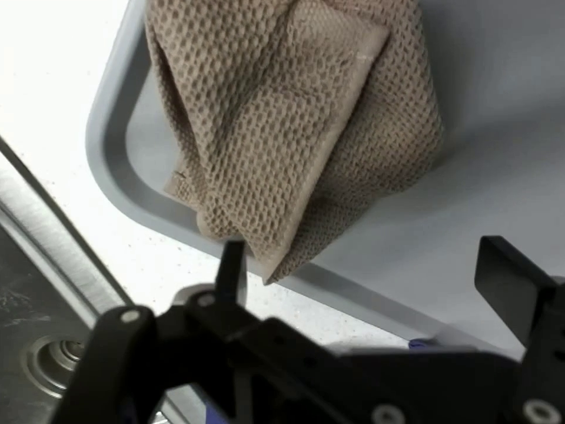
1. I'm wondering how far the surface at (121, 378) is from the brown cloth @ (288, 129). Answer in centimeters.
15.8 centimeters
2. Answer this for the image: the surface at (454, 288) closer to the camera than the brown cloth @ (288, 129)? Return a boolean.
false
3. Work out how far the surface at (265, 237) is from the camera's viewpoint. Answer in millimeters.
233 millimeters
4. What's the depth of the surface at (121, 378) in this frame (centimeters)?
8.5 centimeters
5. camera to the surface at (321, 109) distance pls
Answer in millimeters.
215 millimeters
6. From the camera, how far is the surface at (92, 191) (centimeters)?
29.6 centimeters
